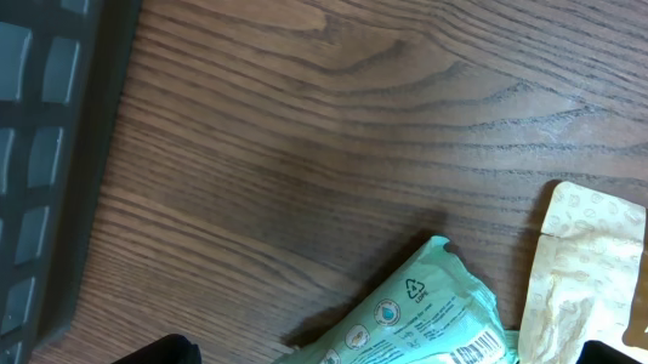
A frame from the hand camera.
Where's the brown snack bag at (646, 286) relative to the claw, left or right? right
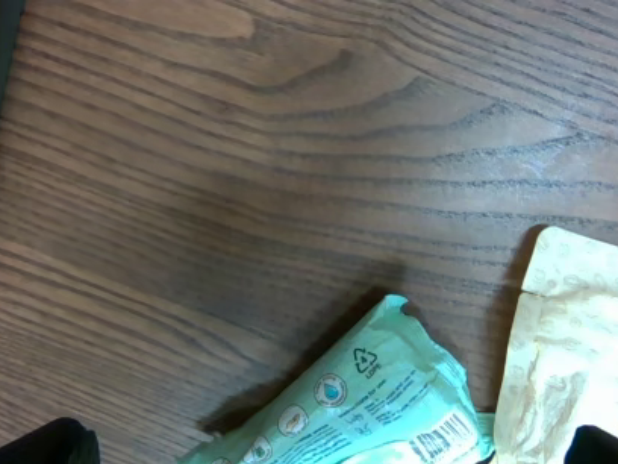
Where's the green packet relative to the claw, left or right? right
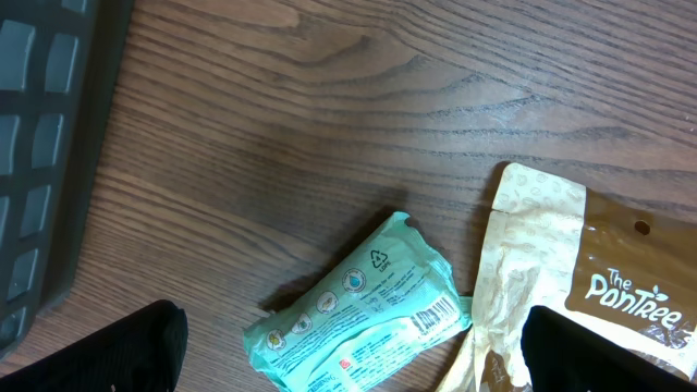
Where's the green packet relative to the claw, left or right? right
